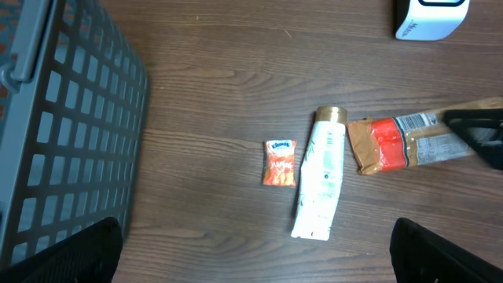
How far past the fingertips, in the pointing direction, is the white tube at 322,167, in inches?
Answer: Around 11 inches.
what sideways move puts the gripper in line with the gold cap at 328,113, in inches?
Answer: Right by 5 inches.
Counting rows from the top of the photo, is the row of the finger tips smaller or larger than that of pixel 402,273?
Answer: Smaller.
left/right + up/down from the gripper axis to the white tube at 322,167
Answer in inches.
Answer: Right by 4 inches, down by 5 inches.
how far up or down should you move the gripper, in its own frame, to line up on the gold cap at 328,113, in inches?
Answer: Down by 3 inches.
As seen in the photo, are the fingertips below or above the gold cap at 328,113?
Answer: Below.
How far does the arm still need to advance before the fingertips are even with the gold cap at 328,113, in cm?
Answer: Around 32 centimeters.
